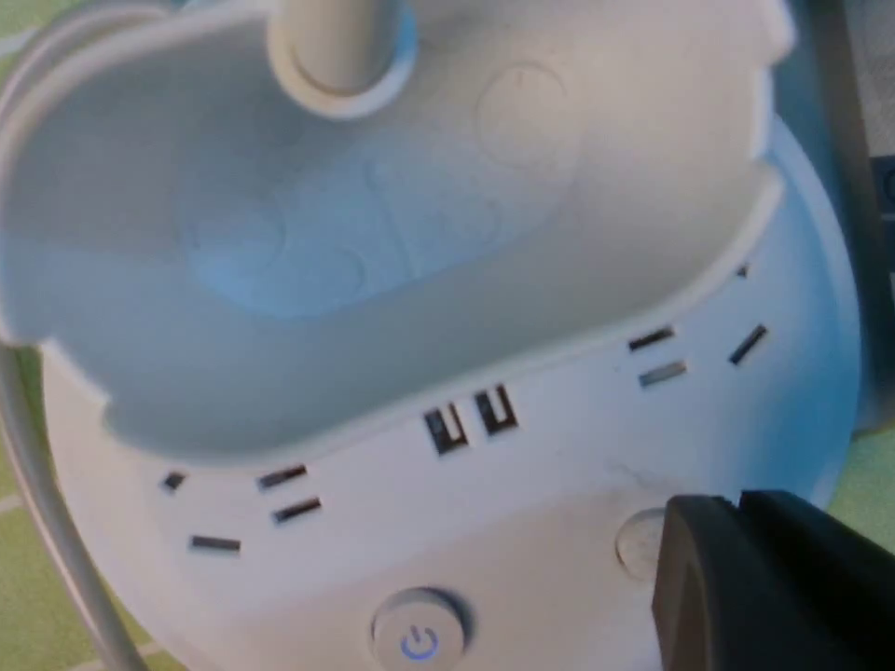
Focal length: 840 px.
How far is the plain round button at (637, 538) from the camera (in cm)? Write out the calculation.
Actual size ≈ 1.2 cm
Edge pixels: (632, 578), (642, 511)
Size in the image = √((642 - 632)² + (578 - 511)²) = 68 px
Distance from the camera = focal length × actual size / size in the image = 840 × 1.2 / 68 = 14.8 cm
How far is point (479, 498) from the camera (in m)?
0.139
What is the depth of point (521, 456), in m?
0.139
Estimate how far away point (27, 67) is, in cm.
14.3
